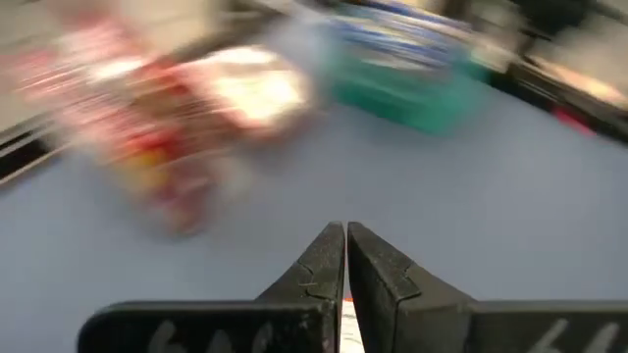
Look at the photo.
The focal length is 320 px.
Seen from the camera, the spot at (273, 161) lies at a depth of 32.3 centimeters.
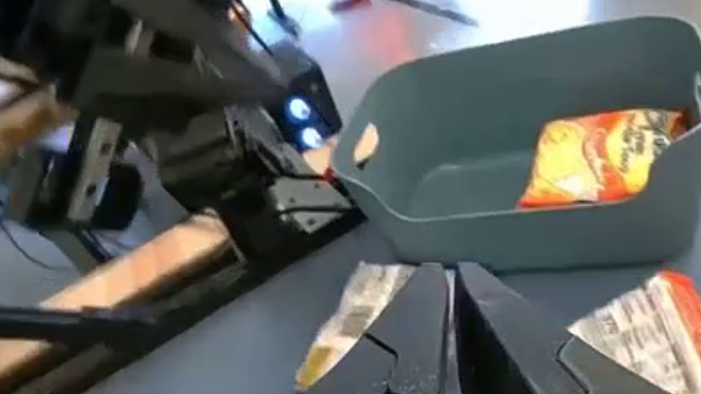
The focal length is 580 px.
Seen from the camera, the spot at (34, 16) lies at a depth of 24.0 centimeters.
